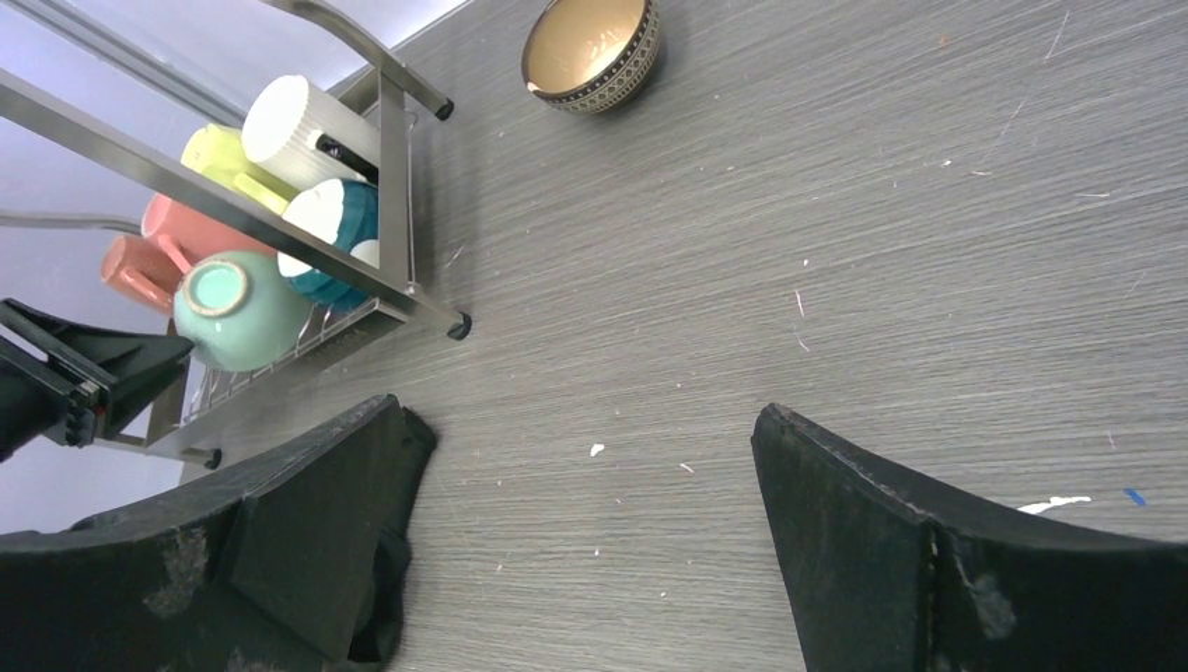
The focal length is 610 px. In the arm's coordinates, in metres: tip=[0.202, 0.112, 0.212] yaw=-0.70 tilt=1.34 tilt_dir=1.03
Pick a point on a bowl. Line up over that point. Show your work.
Bowl: at (587, 63)
Going straight down, the gripper lands at: (813, 513)
Gap right in the picture ≈ -0.092 m
Gap up in the picture ≈ 0.311 m
Picture right, in the arm's axes = (cos(yaw), sin(yaw)) = (cos(-0.70), sin(-0.70)) = (0.765, -0.644)
Picture up, in the arm's axes = (-sin(yaw), cos(yaw)) = (0.644, 0.765)
Move = gap right · picture right + gap up · picture up = -0.092 · (0.765, -0.644) + 0.311 · (0.644, 0.765) = (0.130, 0.297) m
Target = tip + move = (0.202, 0.112) + (0.130, 0.297) = (0.332, 0.409) m
Length of the move = √(0.130² + 0.297²) = 0.324 m
Lined up to begin with (within 0.02 m)? 0.324 ≥ 0.02, so no
